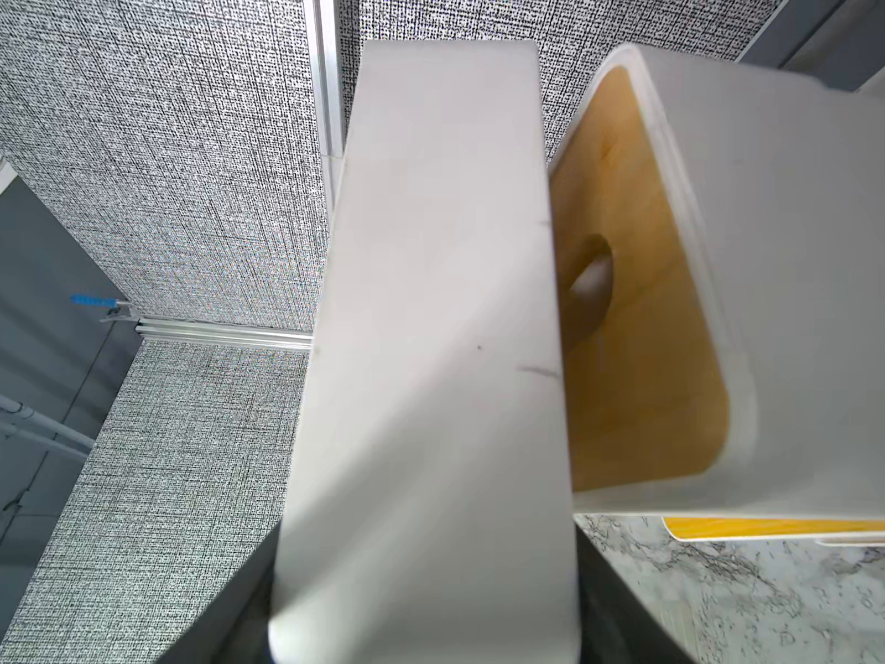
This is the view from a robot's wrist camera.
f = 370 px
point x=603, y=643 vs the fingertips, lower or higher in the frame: lower
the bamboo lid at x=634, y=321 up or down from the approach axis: up
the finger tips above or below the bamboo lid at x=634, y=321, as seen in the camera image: below
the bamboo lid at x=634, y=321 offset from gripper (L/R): 5 centimeters right
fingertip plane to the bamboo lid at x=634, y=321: 2 centimeters
